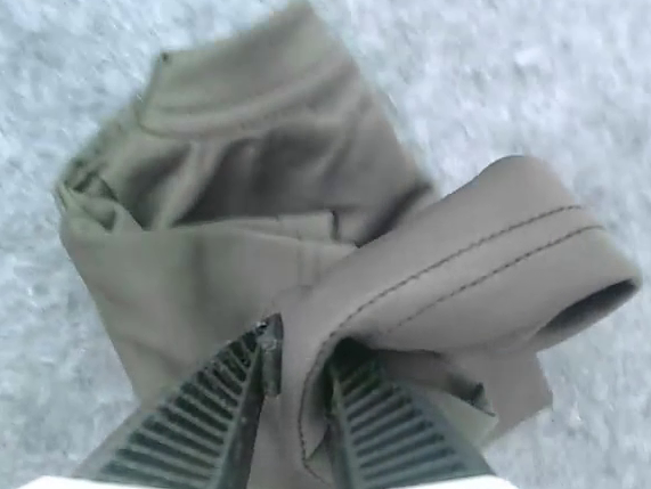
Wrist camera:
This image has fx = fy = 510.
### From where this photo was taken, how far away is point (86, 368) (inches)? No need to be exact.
8 inches

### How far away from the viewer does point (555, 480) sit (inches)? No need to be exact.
9 inches

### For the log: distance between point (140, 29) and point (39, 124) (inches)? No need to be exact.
2 inches

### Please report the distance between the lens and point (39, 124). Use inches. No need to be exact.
7 inches

